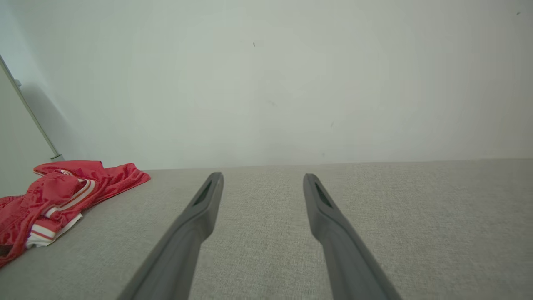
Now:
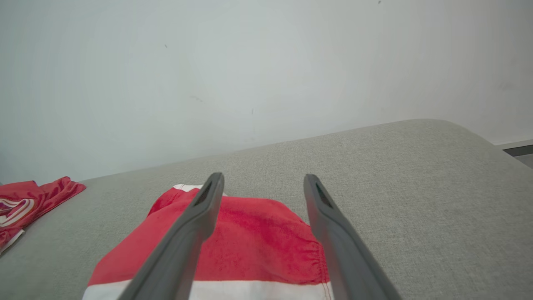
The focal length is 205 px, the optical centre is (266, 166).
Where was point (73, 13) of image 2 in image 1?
[167, 0]
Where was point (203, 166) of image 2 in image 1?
[292, 176]
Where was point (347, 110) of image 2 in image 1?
[452, 135]
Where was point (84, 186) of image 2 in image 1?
[149, 177]
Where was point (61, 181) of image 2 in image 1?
[126, 167]
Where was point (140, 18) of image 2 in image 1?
[233, 11]
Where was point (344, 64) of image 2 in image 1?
[461, 80]
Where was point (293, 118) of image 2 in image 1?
[381, 135]
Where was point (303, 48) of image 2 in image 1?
[413, 56]
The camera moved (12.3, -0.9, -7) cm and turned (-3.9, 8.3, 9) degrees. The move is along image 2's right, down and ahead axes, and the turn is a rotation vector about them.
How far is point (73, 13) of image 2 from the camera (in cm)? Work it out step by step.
Match in image 1: (167, 0)
Lens distortion: too large to triangulate
Estimated depth ≈ 54.8 cm
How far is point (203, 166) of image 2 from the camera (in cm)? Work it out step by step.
Match in image 1: (292, 176)
Lens distortion: small
Without the rotation = (292, 176) rotated by (3.9, -8.3, -9) degrees = (262, 160)
Parallax in x = 262 − 203 = 59 px
Pixels from centre = 262 − 266 = -4 px
Depth = (focal length × move right − pixels from centre × move ahead) ÷ parallax = (205 × 12.3 − (-4) × (-7)) ÷ 59 = (2521.5 − 28) ÷ 59 = 2493.5 ÷ 59 = 42.3 cm
